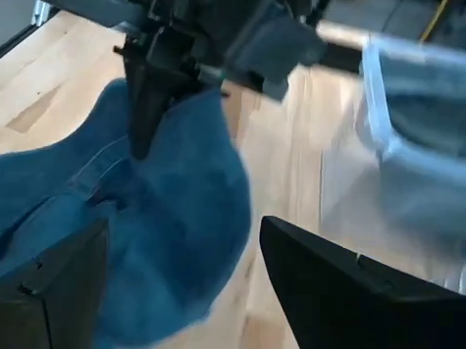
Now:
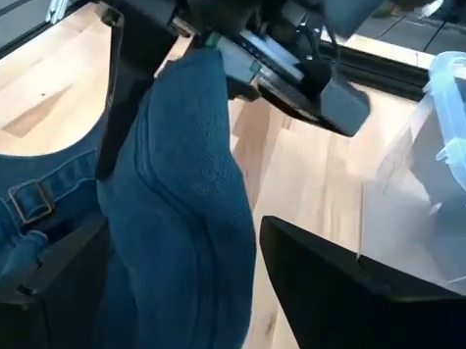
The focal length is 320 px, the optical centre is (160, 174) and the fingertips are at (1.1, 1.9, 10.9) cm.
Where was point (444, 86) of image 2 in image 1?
[371, 72]
